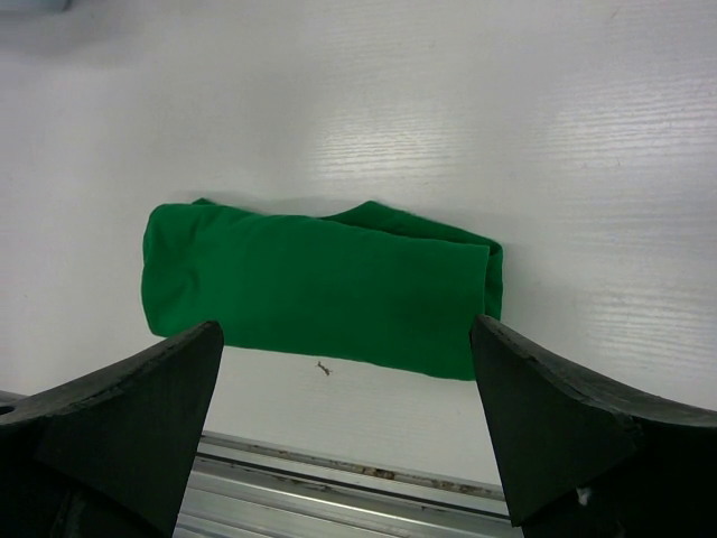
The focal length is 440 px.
1. Okay, how far behind the surface at column 449, row 290 does the surface at column 189, row 267 sit? Report lengths in m. Return JSON.
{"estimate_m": 0.057}
2. Is the surface at column 372, row 322 further back in the scene than the surface at column 147, row 371? Return JSON.
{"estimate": true}
3. In terms of distance to the camera, which is greater: the surface at column 683, row 49 or the surface at column 305, row 119? Return JSON.
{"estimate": "surface at column 305, row 119"}
4. What's the length of the vector from the surface at column 147, row 371 to the surface at column 189, row 267? Report lengths in m. Return JSON.
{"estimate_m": 0.215}
5. Could you estimate how far the surface at column 12, row 249 is from the camera? Report lengths in m. Return JSON.
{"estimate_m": 0.407}
6. I need the actual distance from the surface at column 683, row 49 to the surface at column 12, row 249, not the on-screen one. Report lengths in m. Return JSON.
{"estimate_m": 0.531}
